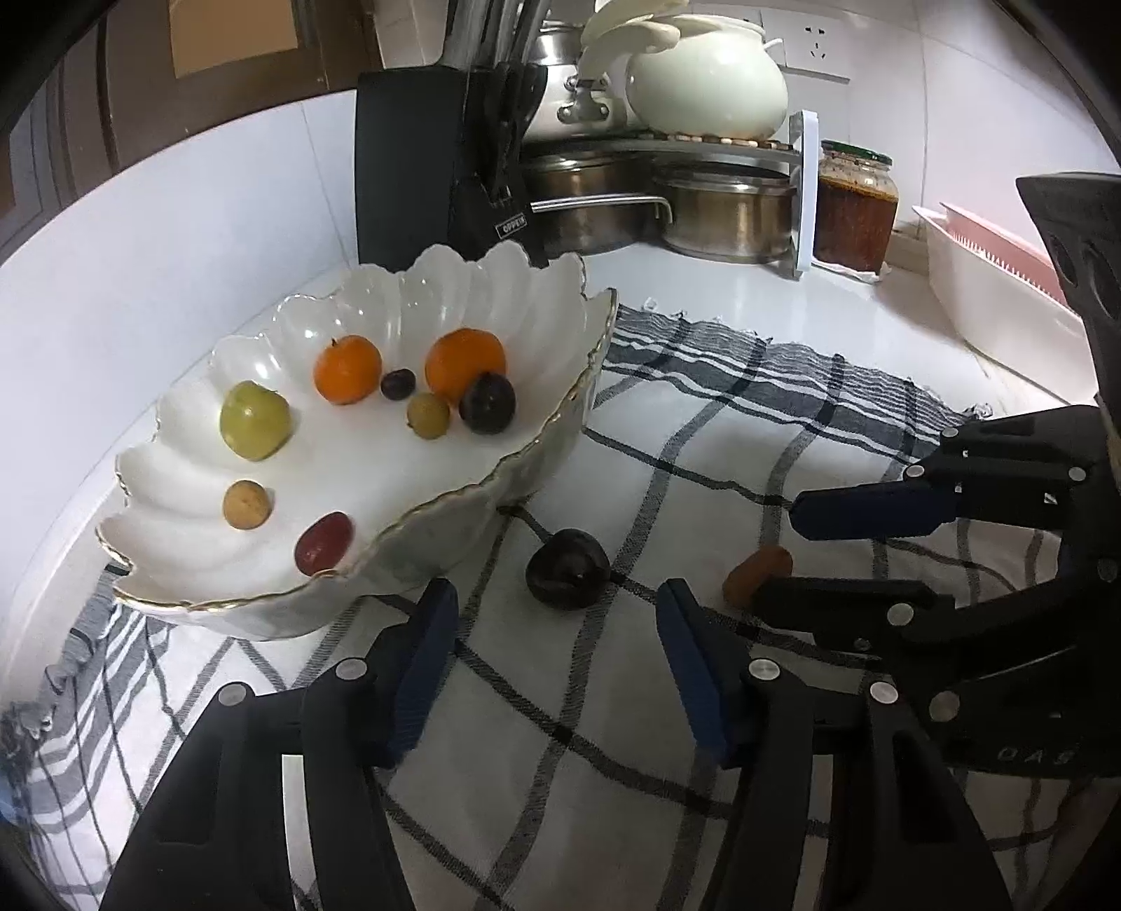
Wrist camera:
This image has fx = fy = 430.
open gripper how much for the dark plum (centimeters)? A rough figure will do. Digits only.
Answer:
3
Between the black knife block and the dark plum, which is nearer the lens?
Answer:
dark plum
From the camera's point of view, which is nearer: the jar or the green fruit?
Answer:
green fruit
